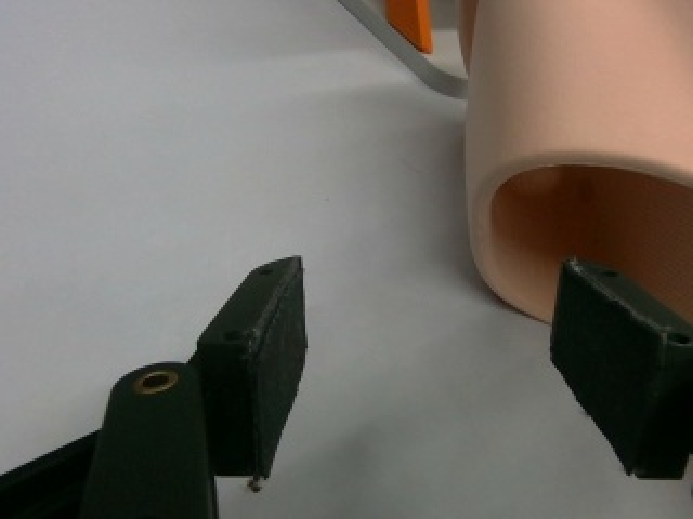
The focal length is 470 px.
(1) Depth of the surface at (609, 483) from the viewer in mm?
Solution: 128
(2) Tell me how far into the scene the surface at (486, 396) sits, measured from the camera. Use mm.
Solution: 140
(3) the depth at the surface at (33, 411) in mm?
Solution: 125
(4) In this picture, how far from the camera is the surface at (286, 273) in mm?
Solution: 92
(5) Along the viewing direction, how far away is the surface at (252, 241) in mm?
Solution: 169
